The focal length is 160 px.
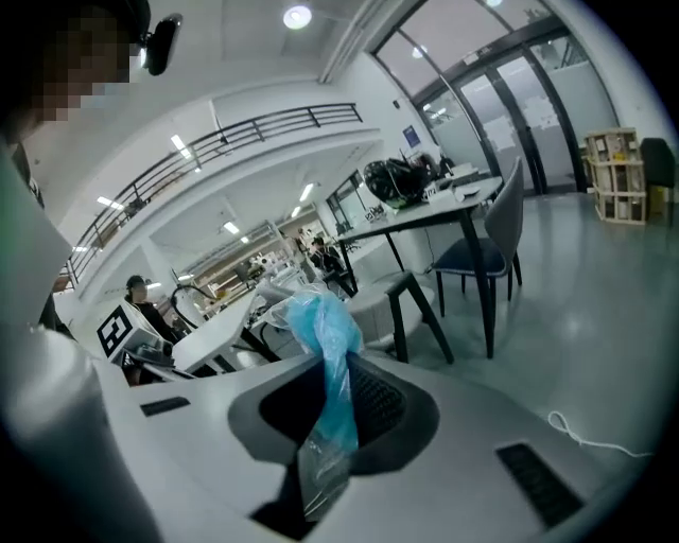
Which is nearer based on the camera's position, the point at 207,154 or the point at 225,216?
the point at 207,154

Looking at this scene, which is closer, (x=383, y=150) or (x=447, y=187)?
(x=447, y=187)

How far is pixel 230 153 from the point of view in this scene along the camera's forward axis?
220.5 centimetres

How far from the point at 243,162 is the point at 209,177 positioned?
0.624m

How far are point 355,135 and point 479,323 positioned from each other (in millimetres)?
4163

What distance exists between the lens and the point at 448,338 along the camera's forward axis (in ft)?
2.593

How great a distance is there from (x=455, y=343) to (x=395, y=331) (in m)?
0.635

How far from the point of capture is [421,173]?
2.493 feet

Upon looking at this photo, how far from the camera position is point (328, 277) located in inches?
32.93

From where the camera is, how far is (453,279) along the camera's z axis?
1216 mm

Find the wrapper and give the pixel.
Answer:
(330, 351)

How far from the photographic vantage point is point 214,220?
328.1 centimetres

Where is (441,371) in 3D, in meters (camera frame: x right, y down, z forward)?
(0.517, 0.481, 0.651)

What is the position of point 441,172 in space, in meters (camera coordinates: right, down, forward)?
(1.987, -1.991, 2.459)

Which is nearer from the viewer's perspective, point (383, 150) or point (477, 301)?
point (477, 301)

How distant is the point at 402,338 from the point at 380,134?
4.685m

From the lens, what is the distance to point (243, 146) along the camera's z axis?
7.476ft

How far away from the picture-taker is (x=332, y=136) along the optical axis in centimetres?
275.0
